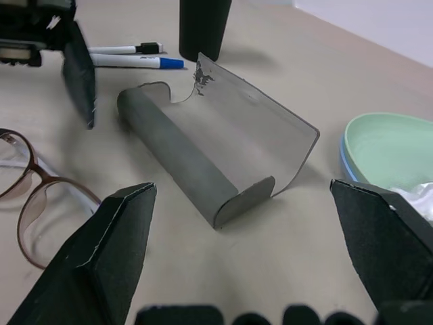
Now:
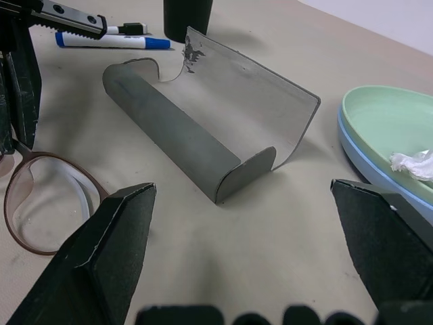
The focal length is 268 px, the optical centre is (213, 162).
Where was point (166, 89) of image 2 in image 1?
[175, 112]
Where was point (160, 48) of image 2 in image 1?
[173, 67]
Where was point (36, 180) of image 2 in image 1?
[49, 200]
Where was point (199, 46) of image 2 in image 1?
[209, 71]
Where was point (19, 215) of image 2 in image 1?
[32, 232]
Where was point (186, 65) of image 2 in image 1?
[196, 87]
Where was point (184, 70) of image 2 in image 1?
[194, 92]
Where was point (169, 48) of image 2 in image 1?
[182, 67]
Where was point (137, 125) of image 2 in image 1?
[146, 147]
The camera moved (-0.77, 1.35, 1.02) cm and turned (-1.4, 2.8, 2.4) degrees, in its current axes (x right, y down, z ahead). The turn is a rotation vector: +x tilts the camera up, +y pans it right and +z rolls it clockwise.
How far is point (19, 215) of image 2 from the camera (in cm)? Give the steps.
Match in image 1: (32, 232)
Lens distortion: small
Corrected for the turn = (32, 232) rotated by (1.4, -2.8, -2.4) degrees = (17, 235)
Disparity in y = 235 - 215 = 20 px
Pixels from centre = 235 - 162 = 73 px
Depth = (focal length · move down - pixels from centre · move ahead) / disparity = (268 · 1.35 - 73 · 1.02) / 20 = (361.8 - 74.46) / 20 = 287.34 / 20 = 14.4 cm
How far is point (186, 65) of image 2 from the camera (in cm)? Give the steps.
Match in image 1: (196, 87)
Lens distortion: small
Corrected for the turn = (196, 87) rotated by (1.4, -2.8, -2.4) degrees = (179, 81)
Disparity in y = 81 - 65 = 16 px
Pixels from centre = 81 - 162 = -81 px
Depth = (focal length · move down - pixels from centre · move ahead) / disparity = (268 · 1.35 - (-81) · 1.02) / 16 = (361.8 - (-82.62)) / 16 = 444.42 / 16 = 27.8 cm
